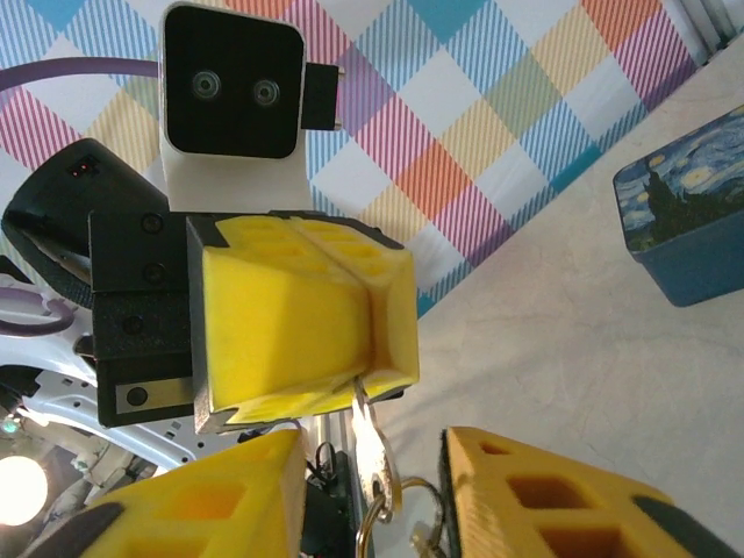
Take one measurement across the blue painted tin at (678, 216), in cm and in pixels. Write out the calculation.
True size ≈ 15.0 cm
Opposite edges: (678, 138), (678, 305)
Size in the image = 305 - 138 = 167 px
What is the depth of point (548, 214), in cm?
62.7
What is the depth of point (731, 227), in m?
0.320
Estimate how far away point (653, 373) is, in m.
0.359
